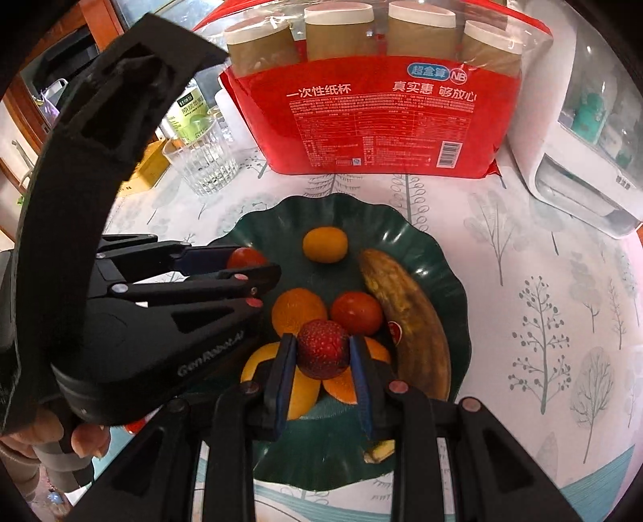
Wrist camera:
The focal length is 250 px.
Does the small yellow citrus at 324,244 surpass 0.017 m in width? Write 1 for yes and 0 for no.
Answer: 1
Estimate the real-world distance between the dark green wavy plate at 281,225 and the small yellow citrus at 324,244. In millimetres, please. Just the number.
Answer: 57
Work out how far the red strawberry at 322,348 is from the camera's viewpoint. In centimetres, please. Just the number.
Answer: 11.2
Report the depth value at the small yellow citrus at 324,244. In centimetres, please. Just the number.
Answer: 19.4
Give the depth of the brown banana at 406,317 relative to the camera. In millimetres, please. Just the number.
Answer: 145
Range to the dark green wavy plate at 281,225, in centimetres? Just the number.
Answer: 22.7
